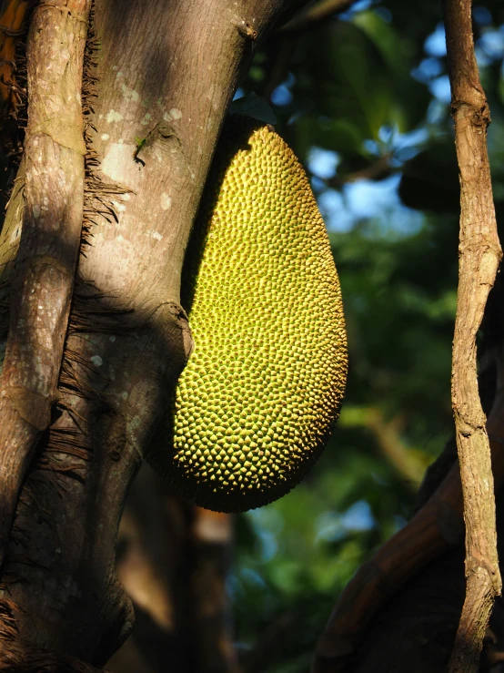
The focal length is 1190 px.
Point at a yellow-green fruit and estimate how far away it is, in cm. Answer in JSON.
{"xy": [258, 331], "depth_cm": 127.9}
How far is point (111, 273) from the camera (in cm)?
104.5
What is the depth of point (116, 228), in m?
1.06
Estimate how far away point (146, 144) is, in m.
1.08
